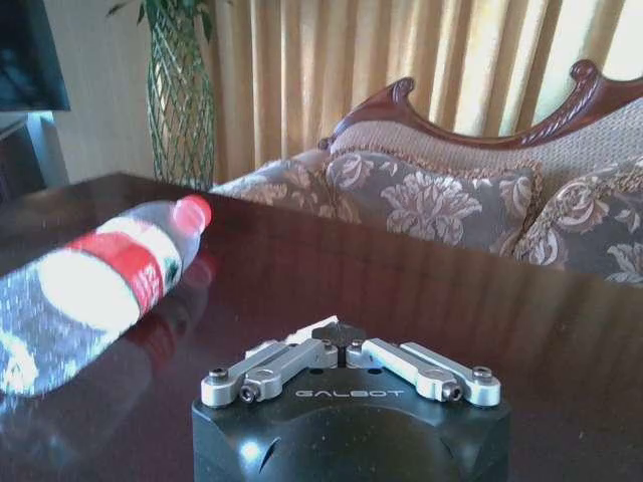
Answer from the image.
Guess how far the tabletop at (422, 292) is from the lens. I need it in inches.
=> 12 inches.
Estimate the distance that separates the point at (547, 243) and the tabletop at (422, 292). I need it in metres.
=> 1.01 metres.
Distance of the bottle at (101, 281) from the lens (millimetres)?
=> 227 millimetres.
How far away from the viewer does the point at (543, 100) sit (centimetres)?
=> 173 centimetres.
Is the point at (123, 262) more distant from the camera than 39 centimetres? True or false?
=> False.
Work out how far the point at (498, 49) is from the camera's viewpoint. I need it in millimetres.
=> 1729 millimetres.
